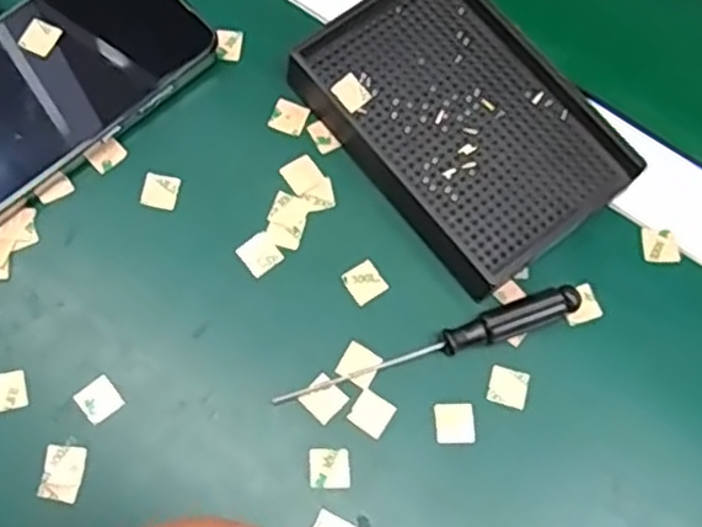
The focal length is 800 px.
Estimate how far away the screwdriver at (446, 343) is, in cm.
33.0
